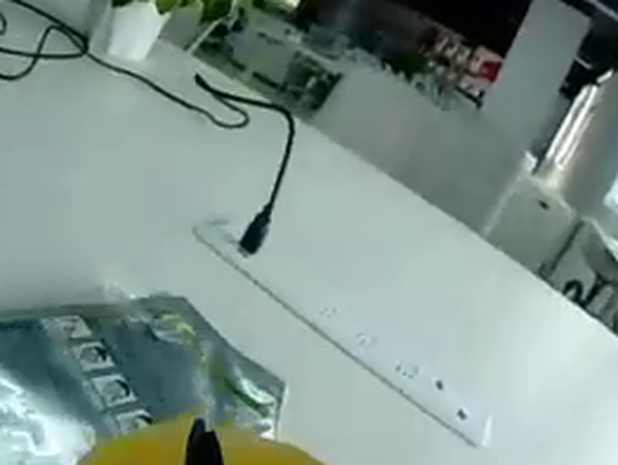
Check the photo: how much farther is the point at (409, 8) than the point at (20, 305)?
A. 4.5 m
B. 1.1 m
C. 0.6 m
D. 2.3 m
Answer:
A
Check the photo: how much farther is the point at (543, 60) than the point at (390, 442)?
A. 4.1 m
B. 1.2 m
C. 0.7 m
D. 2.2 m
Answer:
A
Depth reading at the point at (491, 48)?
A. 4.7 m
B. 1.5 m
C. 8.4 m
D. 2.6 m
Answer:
A
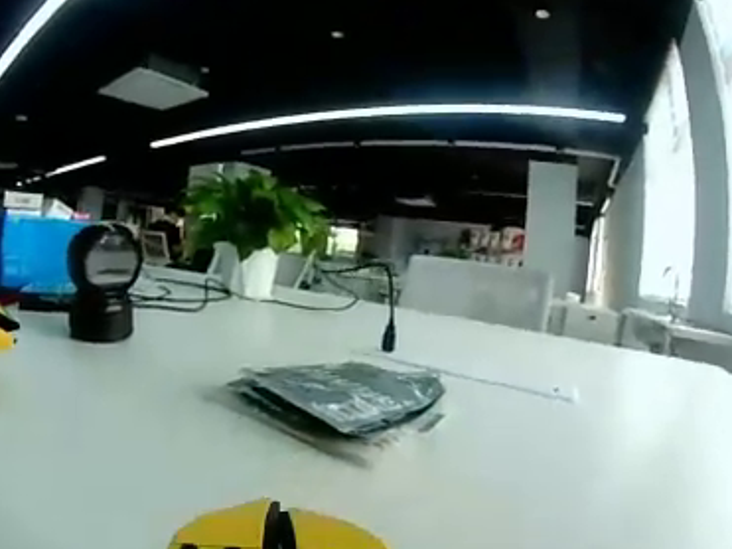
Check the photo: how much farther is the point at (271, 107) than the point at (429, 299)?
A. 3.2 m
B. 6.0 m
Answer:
A
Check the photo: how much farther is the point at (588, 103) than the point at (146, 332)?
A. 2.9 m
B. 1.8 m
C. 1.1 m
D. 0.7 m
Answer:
A
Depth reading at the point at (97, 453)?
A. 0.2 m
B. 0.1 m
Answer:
A
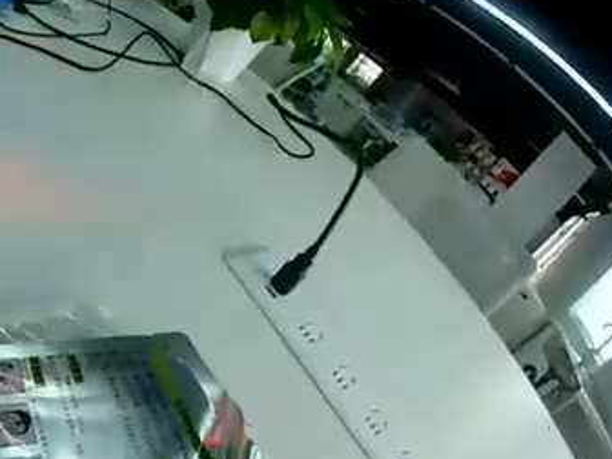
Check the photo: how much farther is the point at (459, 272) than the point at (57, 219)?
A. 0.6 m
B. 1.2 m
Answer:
A
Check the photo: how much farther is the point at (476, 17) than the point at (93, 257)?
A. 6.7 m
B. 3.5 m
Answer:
B
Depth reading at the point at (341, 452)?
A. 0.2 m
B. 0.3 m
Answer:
A
